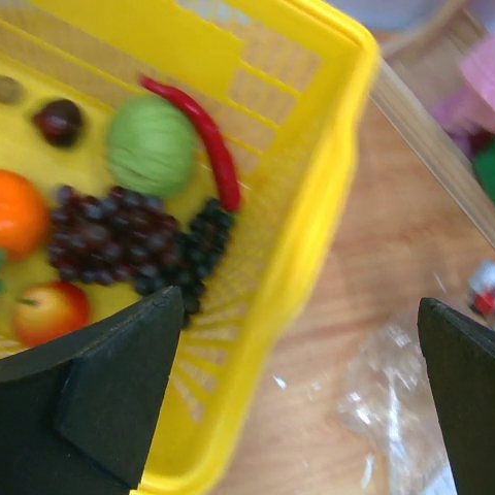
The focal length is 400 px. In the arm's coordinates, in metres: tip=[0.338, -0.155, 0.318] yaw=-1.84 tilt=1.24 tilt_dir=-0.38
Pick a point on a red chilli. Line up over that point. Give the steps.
Red chilli: at (206, 133)
Where the gripper would land: (260, 328)
Gap right in the picture ≈ -0.036 m
Gap up in the picture ≈ 0.212 m
Picture right, in the arm's axes = (cos(yaw), sin(yaw)) = (cos(-1.84), sin(-1.84)) = (-0.266, -0.964)
Picture up, in the arm's axes = (-sin(yaw), cos(yaw)) = (0.964, -0.266)
Move = gap right × picture right + gap up × picture up = -0.036 × (-0.266, -0.964) + 0.212 × (0.964, -0.266) = (0.214, -0.022) m
Goal = tip + move = (0.338, -0.155) + (0.214, -0.022) = (0.552, -0.177) m
Distance to move = √(0.214² + (-0.022)²) = 0.215 m
Lined up to begin with (within 0.02 m)? 0.215 ≥ 0.02, so no
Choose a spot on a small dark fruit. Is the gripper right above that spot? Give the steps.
Small dark fruit: at (58, 121)
Where the gripper would land: (260, 328)
Gap right in the picture ≈ -0.180 m
Gap up in the picture ≈ 0.219 m
Picture right, in the arm's axes = (cos(yaw), sin(yaw)) = (cos(-1.84), sin(-1.84)) = (-0.266, -0.964)
Picture up, in the arm's axes = (-sin(yaw), cos(yaw)) = (0.964, -0.266)
Move = gap right × picture right + gap up × picture up = -0.180 × (-0.266, -0.964) + 0.219 × (0.964, -0.266) = (0.259, 0.115) m
Goal = tip + move = (0.338, -0.155) + (0.259, 0.115) = (0.597, -0.040) m
Distance to move = √(0.259² + 0.115²) = 0.283 m
Lined up (within 0.02 m)? 0.283 ≥ 0.02, so no
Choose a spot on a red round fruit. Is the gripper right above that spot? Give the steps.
Red round fruit: at (52, 308)
Where the gripper would land: (260, 328)
Gap right in the picture ≈ -0.141 m
Gap up in the picture ≈ 0.031 m
Picture right, in the arm's axes = (cos(yaw), sin(yaw)) = (cos(-1.84), sin(-1.84)) = (-0.266, -0.964)
Picture up, in the arm's axes = (-sin(yaw), cos(yaw)) = (0.964, -0.266)
Move = gap right × picture right + gap up × picture up = -0.141 × (-0.266, -0.964) + 0.031 × (0.964, -0.266) = (0.067, 0.128) m
Goal = tip + move = (0.338, -0.155) + (0.067, 0.128) = (0.405, -0.027) m
Distance to move = √(0.067² + 0.128²) = 0.144 m
Lined up (within 0.02 m)? 0.144 ≥ 0.02, so no
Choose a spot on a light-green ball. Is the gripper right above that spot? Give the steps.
Light-green ball: at (150, 144)
Where the gripper would land: (260, 328)
Gap right in the picture ≈ -0.084 m
Gap up in the picture ≈ 0.176 m
Picture right, in the arm's axes = (cos(yaw), sin(yaw)) = (cos(-1.84), sin(-1.84)) = (-0.266, -0.964)
Picture up, in the arm's axes = (-sin(yaw), cos(yaw)) = (0.964, -0.266)
Move = gap right × picture right + gap up × picture up = -0.084 × (-0.266, -0.964) + 0.176 × (0.964, -0.266) = (0.192, 0.034) m
Goal = tip + move = (0.338, -0.155) + (0.192, 0.034) = (0.530, -0.121) m
Distance to move = √(0.192² + 0.034²) = 0.195 m
Lined up (within 0.02 m)? 0.195 ≥ 0.02, so no
